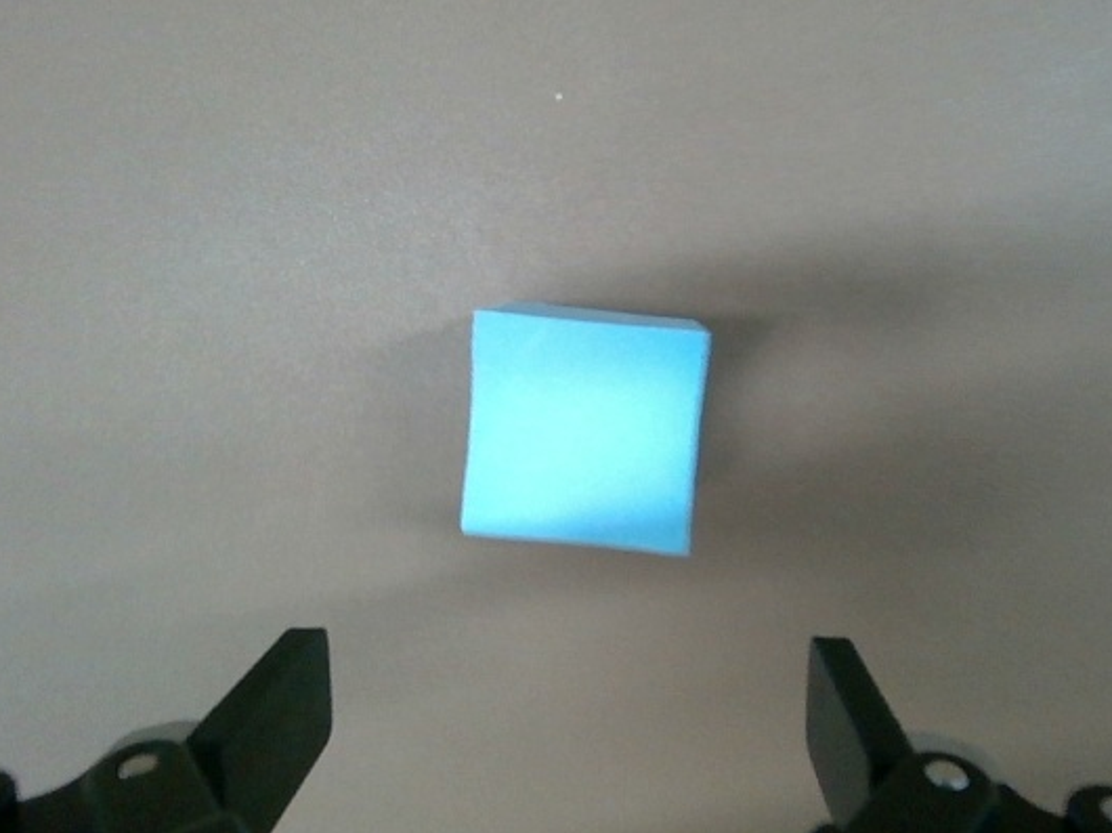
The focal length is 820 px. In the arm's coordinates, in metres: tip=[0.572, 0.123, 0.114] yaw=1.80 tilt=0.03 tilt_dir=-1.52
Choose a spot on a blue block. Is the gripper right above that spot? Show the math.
Blue block: at (584, 397)
Spot straight below the gripper: (601, 533)
Gap right in the image ≈ 0.000 m
Gap up in the image ≈ 0.052 m
Image right, in the arm's axes = (cos(yaw), sin(yaw)) = (cos(1.80), sin(1.80)) = (-0.227, 0.974)
Image up, in the arm's axes = (-sin(yaw), cos(yaw)) = (-0.974, -0.227)
Move = gap right × image right + gap up × image up = 0.000 × (-0.227, 0.974) + 0.052 × (-0.974, -0.227) = (-0.051, -0.012) m
Target = tip + move = (0.572, 0.123) + (-0.051, -0.012) = (0.521, 0.111) m
Length of the move = √((-0.051)² + (-0.012)²) = 0.052 m
Lined up (within 0.02 m)? 0.052 ≥ 0.02, so no
